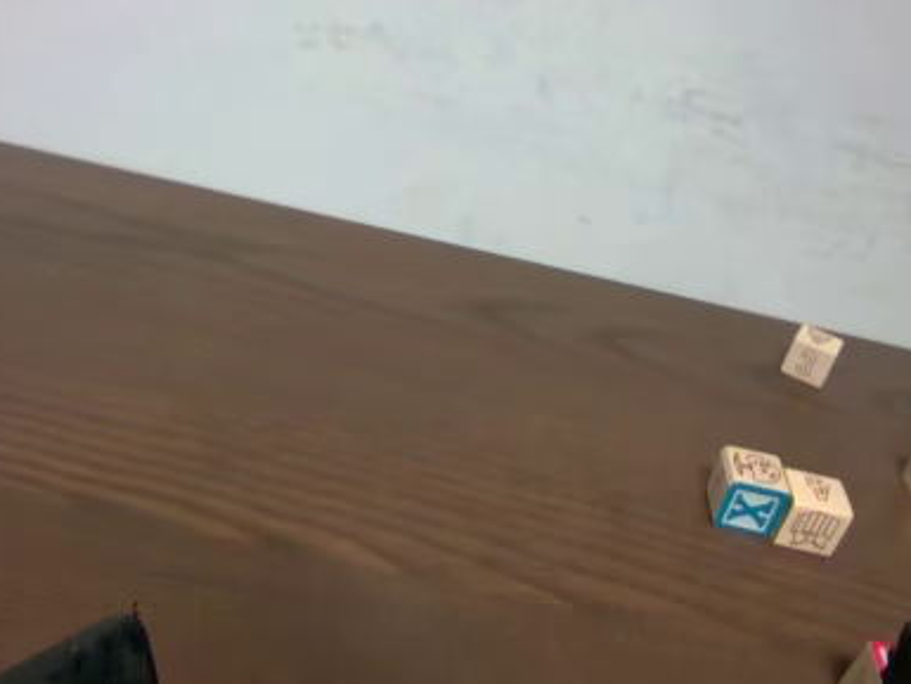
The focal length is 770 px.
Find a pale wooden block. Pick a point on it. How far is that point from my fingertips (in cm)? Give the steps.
Where the fingertips would meet: at (514, 660), depth ≈ 9.5 cm
Pale wooden block: at (817, 524), depth ≈ 37.3 cm
Ahead = object depth − fingertip depth = 37.3 − 9.5 = 27.8 cm
Right of the fingertips ≈ 14.5 cm
Down from the fingertips ≈ 3.3 cm
Straight-line distance = √(ahead² + right² + down²) = √(27.8² + 14.5² + 3.3²) = 31.5 cm
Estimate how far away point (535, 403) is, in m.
0.447
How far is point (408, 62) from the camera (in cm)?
54.1
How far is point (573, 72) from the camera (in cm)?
53.7
